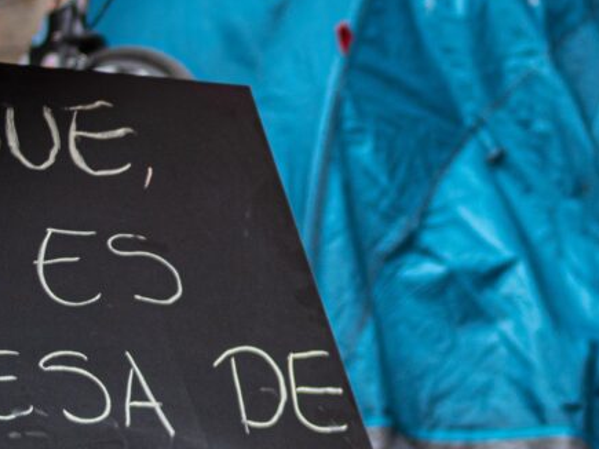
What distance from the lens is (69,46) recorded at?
147 inches

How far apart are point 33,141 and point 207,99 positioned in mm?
243

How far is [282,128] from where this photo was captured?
3.84 meters

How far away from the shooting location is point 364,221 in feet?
12.3

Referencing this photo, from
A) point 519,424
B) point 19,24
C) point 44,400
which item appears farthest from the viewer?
point 19,24

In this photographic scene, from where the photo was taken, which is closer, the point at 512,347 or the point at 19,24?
the point at 512,347

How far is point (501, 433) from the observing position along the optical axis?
372cm

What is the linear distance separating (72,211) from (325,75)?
196 cm

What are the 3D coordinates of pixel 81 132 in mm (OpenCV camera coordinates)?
(-245, -103, 1902)

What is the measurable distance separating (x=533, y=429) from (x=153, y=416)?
80.7 inches

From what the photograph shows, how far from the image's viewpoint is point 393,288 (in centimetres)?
377

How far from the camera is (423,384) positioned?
12.3 ft

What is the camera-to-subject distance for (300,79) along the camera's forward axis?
3826 mm

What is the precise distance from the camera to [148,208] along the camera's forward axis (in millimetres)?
1910

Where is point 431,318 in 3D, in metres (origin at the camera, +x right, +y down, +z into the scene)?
(0.29, 0.21, 3.76)

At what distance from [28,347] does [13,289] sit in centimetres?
7

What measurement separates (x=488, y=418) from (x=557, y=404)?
0.50 feet

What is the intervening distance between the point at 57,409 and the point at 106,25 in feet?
8.81

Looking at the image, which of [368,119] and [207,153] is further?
[368,119]

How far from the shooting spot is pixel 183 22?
410 cm

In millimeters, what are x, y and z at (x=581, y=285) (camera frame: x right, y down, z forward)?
(638, 138, 3819)

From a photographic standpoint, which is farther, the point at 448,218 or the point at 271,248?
the point at 448,218

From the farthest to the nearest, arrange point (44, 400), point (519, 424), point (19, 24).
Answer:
point (19, 24) > point (519, 424) > point (44, 400)
